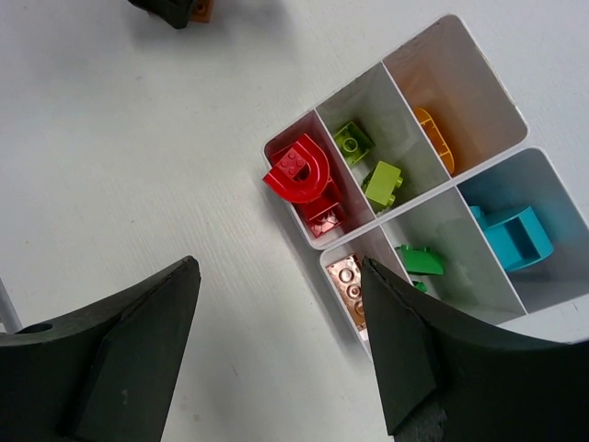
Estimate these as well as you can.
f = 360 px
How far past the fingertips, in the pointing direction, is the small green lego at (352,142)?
About 18.5 cm, forward only.
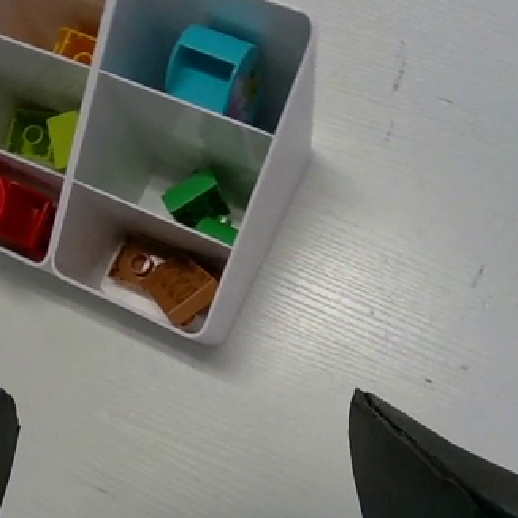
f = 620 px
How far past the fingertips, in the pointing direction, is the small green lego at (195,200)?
About 19.9 cm, forward only.
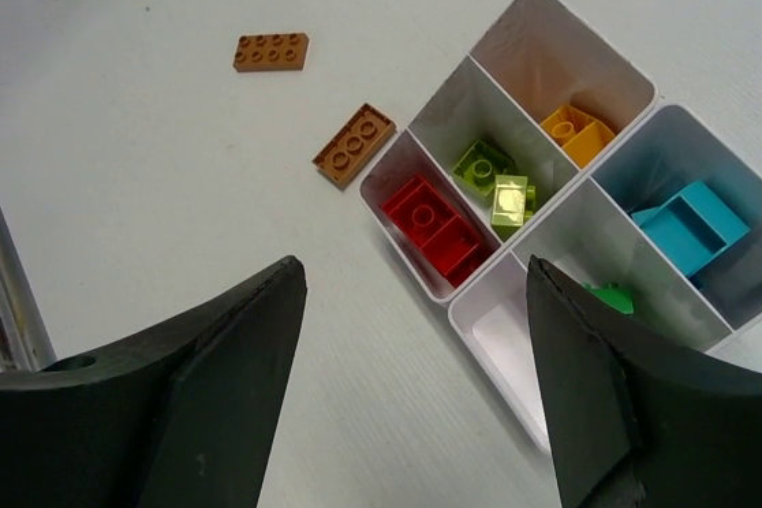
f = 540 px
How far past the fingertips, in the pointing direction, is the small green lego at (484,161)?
About 17.8 cm, forward only.
